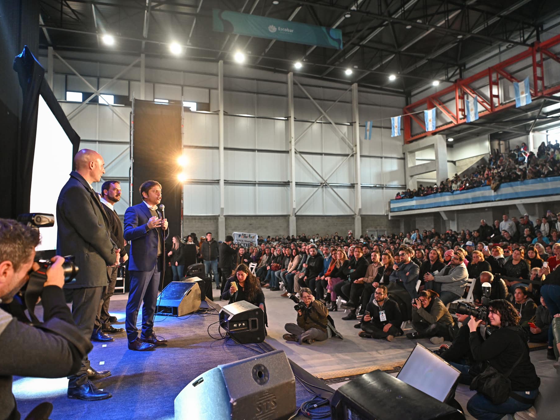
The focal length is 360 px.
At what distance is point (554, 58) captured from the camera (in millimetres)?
12424

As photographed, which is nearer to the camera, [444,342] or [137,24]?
[444,342]

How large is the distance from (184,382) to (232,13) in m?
10.7

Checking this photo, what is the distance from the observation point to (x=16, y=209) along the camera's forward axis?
9.89 ft

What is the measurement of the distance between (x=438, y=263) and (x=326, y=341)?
2.51 m

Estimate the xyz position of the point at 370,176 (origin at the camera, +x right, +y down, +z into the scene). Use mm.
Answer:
(4536, -1688, 18198)

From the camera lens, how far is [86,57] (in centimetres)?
1421

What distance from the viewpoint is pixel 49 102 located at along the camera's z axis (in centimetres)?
403

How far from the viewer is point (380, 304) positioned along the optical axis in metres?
4.72

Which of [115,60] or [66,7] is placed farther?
[115,60]

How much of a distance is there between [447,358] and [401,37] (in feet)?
49.0

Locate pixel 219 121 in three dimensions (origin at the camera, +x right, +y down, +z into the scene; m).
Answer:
(-2.56, -3.75, 15.47)

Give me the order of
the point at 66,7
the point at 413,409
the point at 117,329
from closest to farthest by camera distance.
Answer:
the point at 413,409 → the point at 117,329 → the point at 66,7

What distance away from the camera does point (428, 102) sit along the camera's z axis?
1710 centimetres

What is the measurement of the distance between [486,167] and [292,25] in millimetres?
10389

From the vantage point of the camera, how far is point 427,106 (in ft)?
56.3

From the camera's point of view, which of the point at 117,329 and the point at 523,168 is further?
the point at 523,168

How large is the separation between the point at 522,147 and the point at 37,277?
63.1 ft

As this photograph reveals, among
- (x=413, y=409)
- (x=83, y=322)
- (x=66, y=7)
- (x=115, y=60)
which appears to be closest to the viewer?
(x=413, y=409)

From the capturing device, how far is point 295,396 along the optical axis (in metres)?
2.18

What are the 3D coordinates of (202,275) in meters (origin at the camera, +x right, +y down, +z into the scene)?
(-1.45, 1.21, 6.77)

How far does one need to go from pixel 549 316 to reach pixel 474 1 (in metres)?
11.7

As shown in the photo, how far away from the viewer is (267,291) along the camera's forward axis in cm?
946
